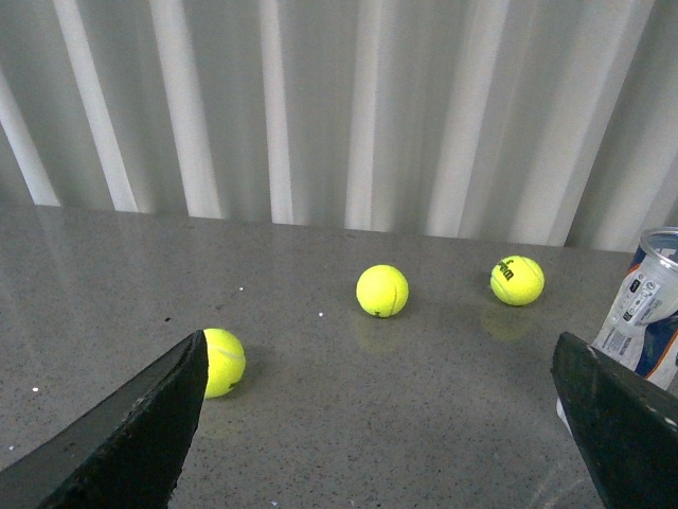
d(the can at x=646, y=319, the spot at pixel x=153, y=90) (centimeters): 73.2
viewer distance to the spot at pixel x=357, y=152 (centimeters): 69.5
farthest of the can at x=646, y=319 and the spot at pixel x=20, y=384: spot at pixel x=20, y=384
